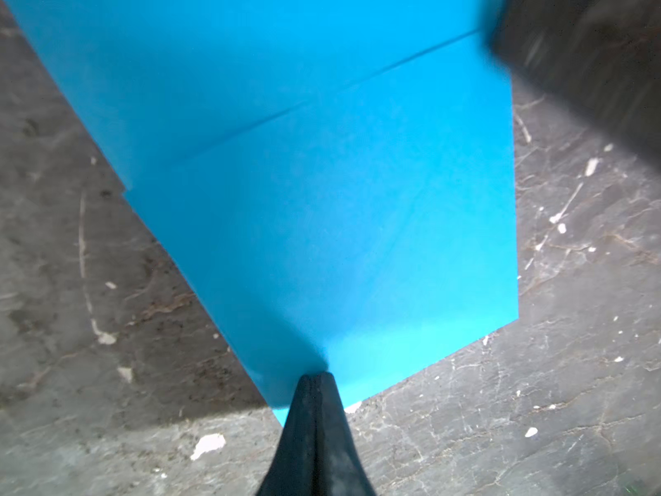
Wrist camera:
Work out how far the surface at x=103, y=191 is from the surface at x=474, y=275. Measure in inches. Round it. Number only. 4
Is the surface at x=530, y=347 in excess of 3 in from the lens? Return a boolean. true
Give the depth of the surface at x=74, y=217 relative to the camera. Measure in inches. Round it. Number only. 2
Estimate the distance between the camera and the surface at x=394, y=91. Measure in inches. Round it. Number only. 3
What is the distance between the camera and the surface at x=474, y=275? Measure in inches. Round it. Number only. 4
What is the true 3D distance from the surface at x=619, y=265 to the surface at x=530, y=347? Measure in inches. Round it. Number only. 2
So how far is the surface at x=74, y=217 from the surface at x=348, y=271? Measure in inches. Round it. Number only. 3
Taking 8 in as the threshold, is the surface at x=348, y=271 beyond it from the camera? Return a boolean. false
